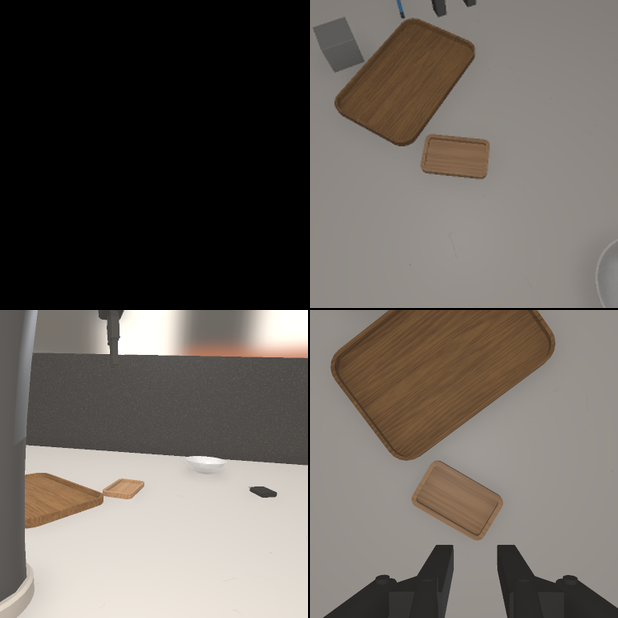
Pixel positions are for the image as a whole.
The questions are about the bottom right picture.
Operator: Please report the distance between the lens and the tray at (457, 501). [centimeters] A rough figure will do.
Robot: 44 cm
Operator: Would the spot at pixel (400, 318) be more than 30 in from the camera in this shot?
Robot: No
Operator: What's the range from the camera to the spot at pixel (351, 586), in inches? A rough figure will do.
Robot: 18 in
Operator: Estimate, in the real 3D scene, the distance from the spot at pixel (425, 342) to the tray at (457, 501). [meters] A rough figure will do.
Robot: 0.22 m
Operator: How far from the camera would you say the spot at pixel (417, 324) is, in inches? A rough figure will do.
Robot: 17 in
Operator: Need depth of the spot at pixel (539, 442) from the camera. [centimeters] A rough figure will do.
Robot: 43 cm
